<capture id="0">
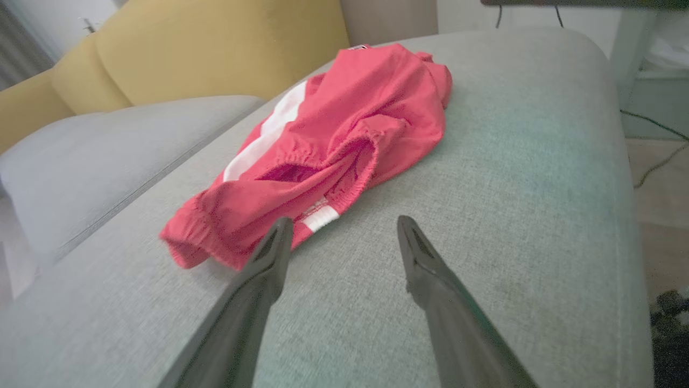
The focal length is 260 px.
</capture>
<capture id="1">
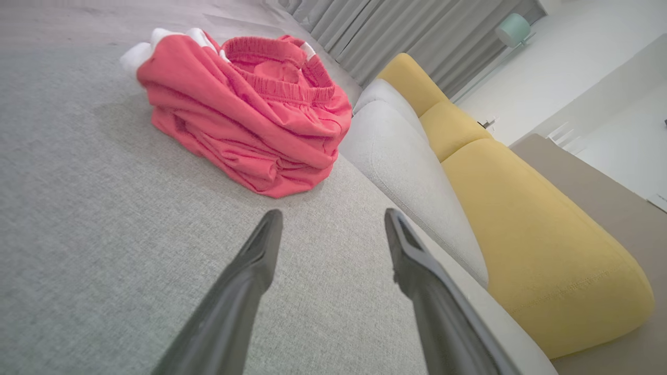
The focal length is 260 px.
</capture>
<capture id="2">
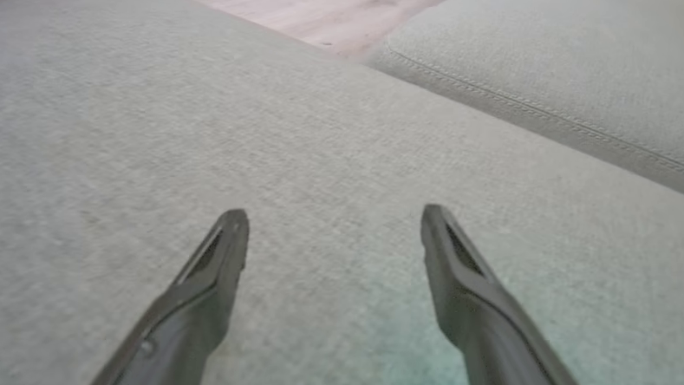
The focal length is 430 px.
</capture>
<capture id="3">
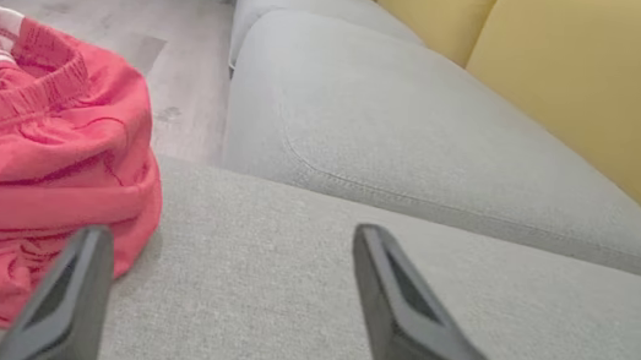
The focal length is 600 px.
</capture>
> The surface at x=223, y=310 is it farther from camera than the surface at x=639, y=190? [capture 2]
no
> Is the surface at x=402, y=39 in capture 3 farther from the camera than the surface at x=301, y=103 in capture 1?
yes
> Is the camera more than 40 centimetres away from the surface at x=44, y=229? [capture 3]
no
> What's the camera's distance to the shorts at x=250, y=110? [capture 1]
20 centimetres
